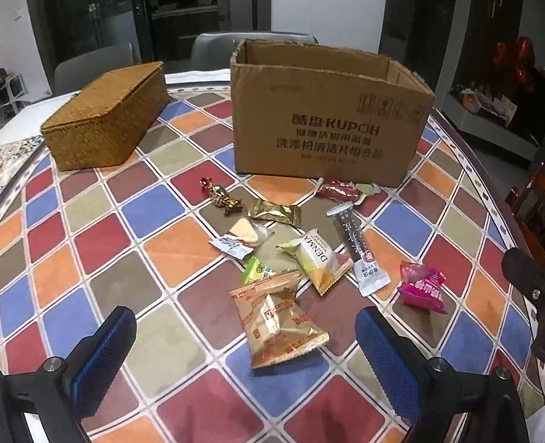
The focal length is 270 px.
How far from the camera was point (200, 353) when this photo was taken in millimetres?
199

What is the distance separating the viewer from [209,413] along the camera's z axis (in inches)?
6.51

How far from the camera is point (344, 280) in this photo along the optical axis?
25.4cm

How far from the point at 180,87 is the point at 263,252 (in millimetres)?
518

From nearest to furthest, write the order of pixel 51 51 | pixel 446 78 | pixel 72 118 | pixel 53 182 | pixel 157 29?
1. pixel 72 118
2. pixel 53 182
3. pixel 51 51
4. pixel 446 78
5. pixel 157 29

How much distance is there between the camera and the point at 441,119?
1.805 ft

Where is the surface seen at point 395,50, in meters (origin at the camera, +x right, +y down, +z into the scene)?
(1.640, -2.196, 2.645)

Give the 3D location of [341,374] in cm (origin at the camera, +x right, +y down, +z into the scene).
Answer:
(6.1, 12.8, 19.3)

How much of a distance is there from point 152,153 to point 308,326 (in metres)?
0.339

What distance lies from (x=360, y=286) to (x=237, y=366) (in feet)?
0.450

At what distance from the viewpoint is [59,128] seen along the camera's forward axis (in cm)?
28.8

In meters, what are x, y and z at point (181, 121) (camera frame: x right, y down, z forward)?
(-0.163, -0.184, 0.442)

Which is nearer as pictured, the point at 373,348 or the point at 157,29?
the point at 373,348

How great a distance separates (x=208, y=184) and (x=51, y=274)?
226 millimetres

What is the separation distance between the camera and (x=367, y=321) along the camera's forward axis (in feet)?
0.322

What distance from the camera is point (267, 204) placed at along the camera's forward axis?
11.69 inches

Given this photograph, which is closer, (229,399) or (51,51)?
(229,399)

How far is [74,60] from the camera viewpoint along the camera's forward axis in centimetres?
63.4

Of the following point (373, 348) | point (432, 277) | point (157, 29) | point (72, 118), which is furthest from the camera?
point (157, 29)

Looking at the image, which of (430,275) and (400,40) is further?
(400,40)

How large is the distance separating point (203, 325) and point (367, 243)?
0.179 m

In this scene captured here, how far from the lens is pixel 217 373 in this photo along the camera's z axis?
0.620 ft

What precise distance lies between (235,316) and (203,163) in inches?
8.83
